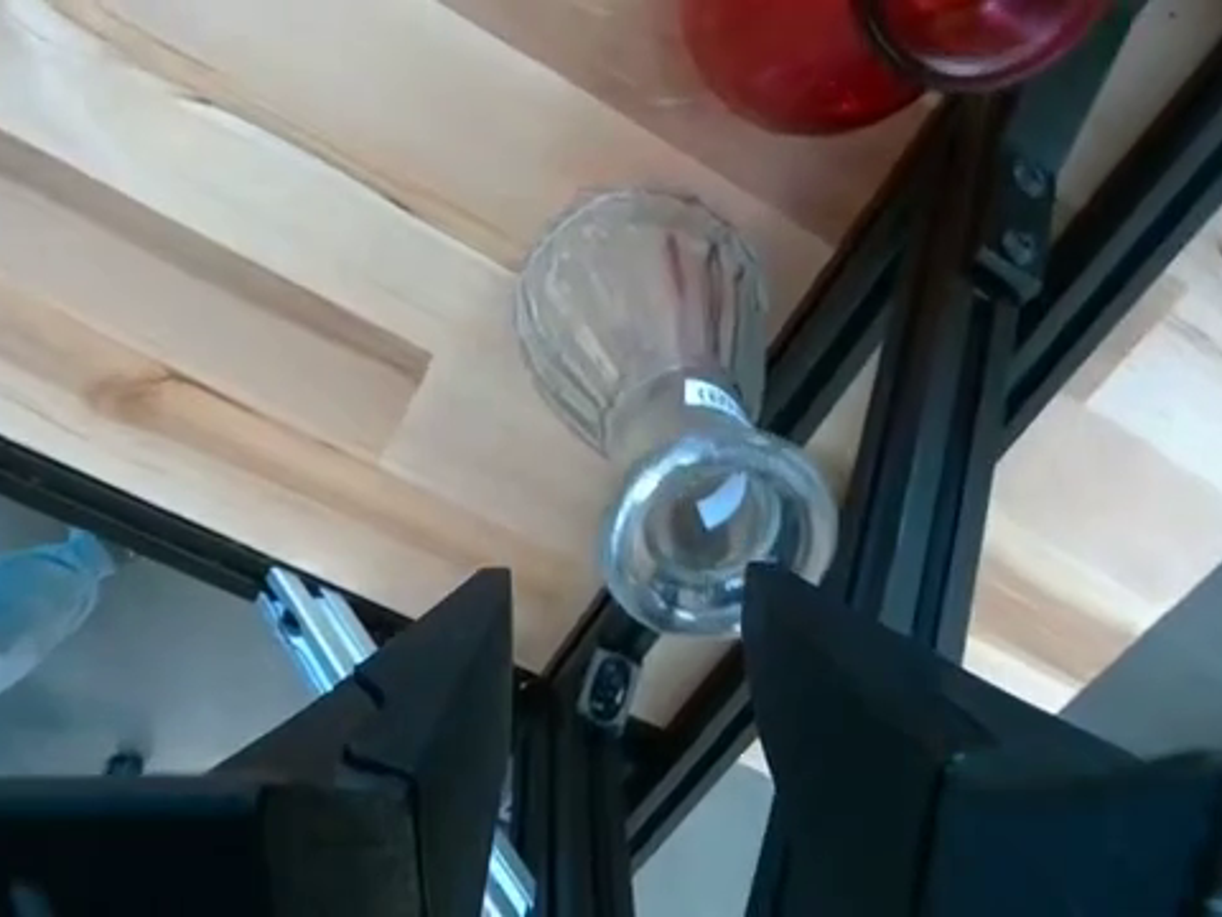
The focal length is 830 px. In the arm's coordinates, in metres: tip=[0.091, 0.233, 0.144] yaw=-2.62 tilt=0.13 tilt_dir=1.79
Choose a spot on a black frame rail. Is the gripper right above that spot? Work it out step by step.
Black frame rail: pixel (920, 485)
Where the gripper would land: (631, 544)
Offset right in the picture ≈ 0.059 m
Offset up in the picture ≈ -0.013 m (measured parallel to the ground, though from here the point appears above the landing spot)
Picture right, in the arm's axes = (cos(yaw), sin(yaw)) = (cos(-2.62), sin(-2.62)) = (-0.867, -0.498)
Picture up, in the arm's axes = (-sin(yaw), cos(yaw)) = (0.498, -0.867)
Move = offset right * picture right + offset up * picture up = 0.059 * (-0.867, -0.498) + (-0.013) * (0.498, -0.867) = (-0.058, -0.018) m
Goal = tip + move = (0.091, 0.233) + (-0.058, -0.018) = (0.033, 0.215) m
Distance to move = sqrt((-0.058)^2 + (-0.018)^2) = 0.061 m
Lined up (within 0.02 m)? 0.061 >= 0.02, so no
